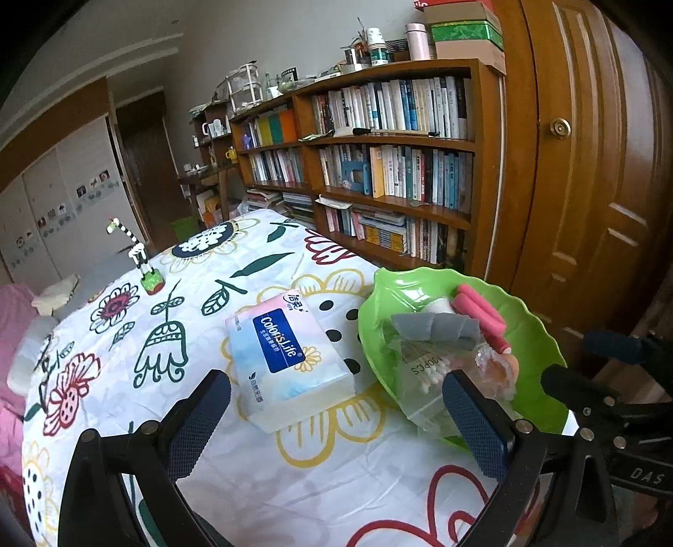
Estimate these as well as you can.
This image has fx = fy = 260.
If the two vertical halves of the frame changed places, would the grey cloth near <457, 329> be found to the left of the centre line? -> yes
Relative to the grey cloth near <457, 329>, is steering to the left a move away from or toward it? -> away from
